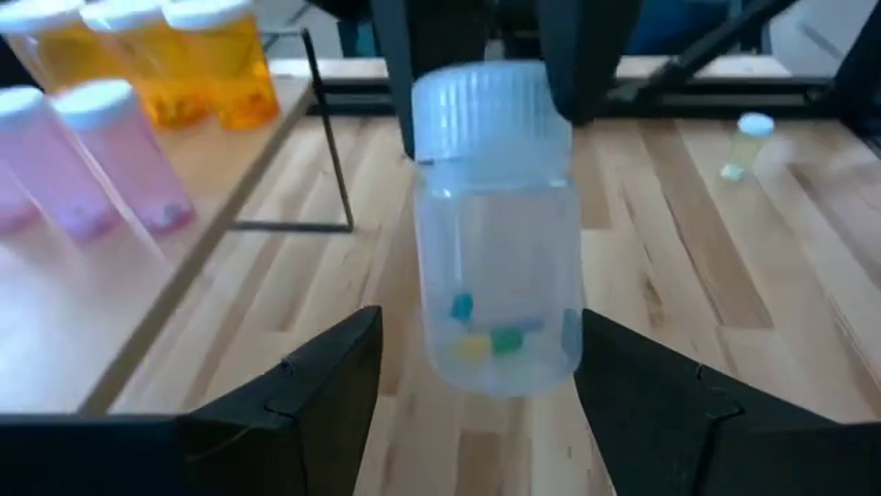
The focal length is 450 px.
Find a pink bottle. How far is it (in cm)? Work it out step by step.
Location: (99, 110)
Opposite edges: (103, 171), (155, 139)
Size in pixels = √((155 - 103)² + (171 - 139)²) = 61 px
True size ≈ 2.3 cm
Distance = focal length · true size / size in pixels = 450 · 2.3 / 61 = 17.0 cm
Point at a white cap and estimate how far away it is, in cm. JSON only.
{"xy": [497, 115], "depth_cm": 8.8}
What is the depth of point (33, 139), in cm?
17.5
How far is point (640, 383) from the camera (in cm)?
7.6
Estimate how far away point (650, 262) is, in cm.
36.9
